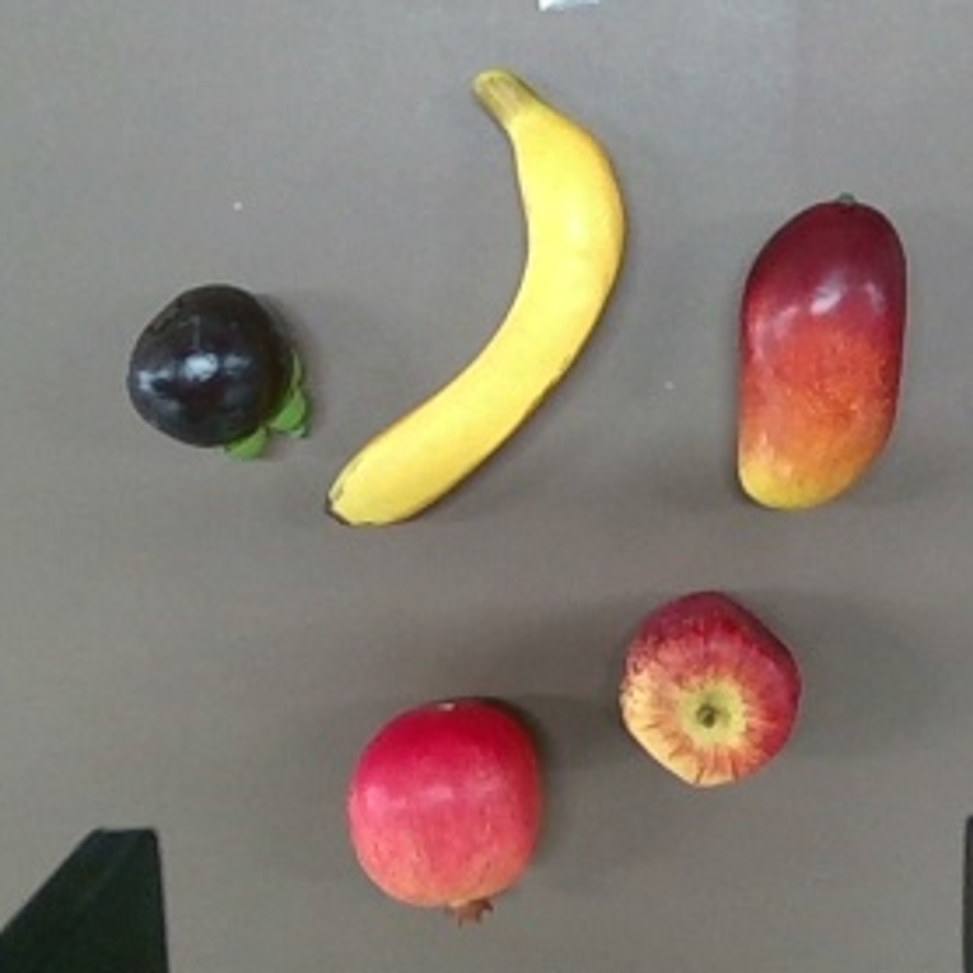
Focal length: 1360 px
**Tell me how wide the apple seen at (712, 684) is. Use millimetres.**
It measures about 70 mm.

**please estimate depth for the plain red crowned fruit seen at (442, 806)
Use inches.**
About 20.4 in.

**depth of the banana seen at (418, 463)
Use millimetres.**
Depth: 530 mm.

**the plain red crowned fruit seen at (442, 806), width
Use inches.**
I'd put it at 3.0 in.

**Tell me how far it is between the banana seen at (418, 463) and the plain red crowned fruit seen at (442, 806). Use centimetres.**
Approximately 13.1 cm.

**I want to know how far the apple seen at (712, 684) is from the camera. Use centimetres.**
Estimated at 51.4 cm.

